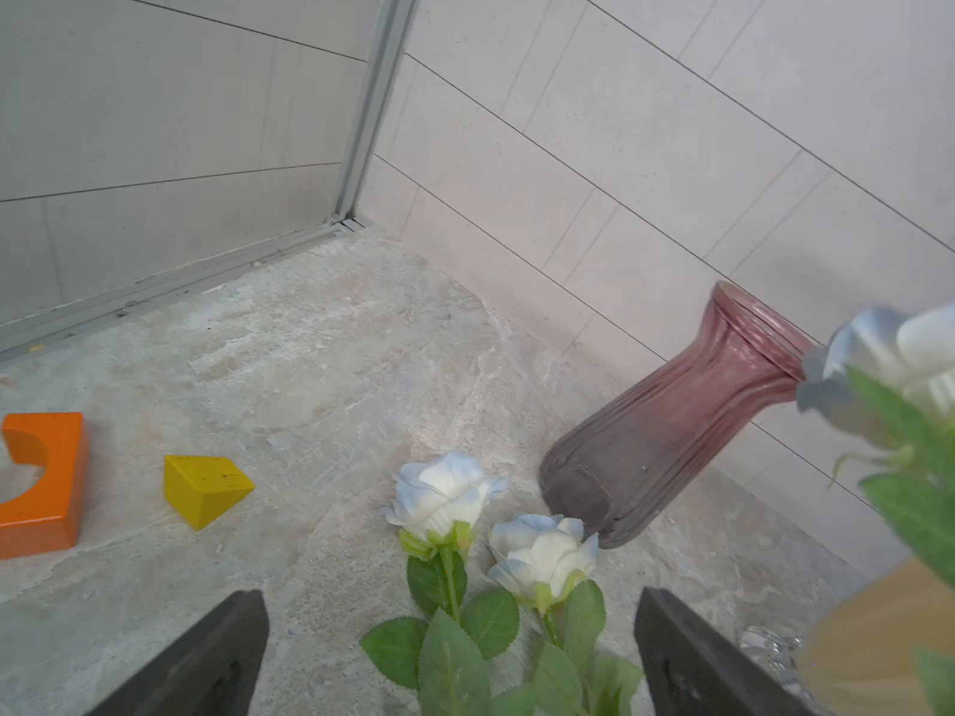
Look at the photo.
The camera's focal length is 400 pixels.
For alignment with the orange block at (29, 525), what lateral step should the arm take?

left by 19.1 centimeters

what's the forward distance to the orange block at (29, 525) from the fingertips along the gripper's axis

roughly 6.9 centimeters

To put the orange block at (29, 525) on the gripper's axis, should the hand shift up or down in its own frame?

down

